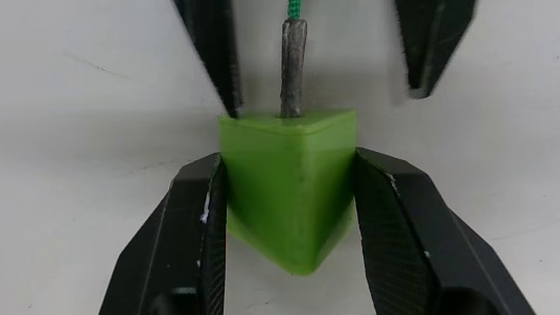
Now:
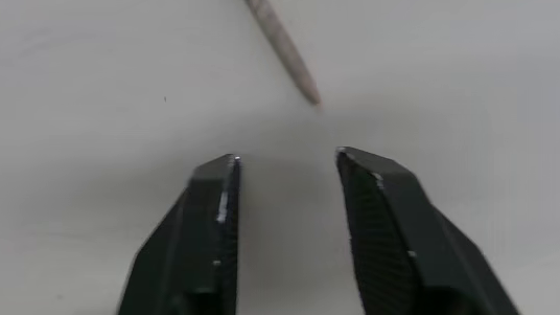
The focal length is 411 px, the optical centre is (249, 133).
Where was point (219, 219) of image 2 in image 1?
on the gripper
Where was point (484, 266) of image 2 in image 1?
on the gripper
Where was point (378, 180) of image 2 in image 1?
on the gripper
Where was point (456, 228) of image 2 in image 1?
on the gripper
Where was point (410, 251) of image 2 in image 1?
on the gripper
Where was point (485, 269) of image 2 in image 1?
on the gripper
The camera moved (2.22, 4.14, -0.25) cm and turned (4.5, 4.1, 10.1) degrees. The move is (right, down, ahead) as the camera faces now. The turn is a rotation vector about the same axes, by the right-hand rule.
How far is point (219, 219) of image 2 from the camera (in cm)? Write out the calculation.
In image 1: it moves with the camera, so can't triangulate
Estimated depth ≈ 6.9 cm
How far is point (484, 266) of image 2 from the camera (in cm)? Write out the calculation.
In image 1: it moves with the camera, so can't triangulate
Estimated depth ≈ 6.2 cm
